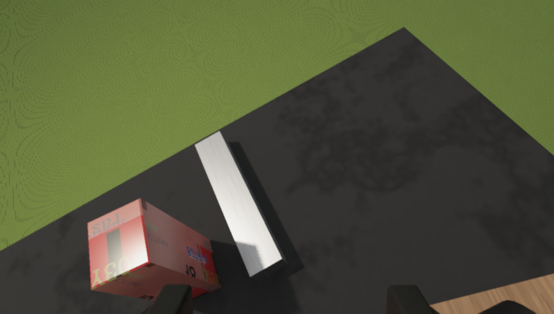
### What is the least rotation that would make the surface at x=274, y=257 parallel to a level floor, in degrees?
1

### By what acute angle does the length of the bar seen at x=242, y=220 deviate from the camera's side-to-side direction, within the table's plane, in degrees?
64

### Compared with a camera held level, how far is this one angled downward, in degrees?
58

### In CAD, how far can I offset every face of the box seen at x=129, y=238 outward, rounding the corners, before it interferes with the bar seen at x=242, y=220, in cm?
2.1

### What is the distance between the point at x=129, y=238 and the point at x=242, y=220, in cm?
8.1

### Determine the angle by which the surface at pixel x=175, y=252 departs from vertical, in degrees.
0

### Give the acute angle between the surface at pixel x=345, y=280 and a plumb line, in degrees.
90

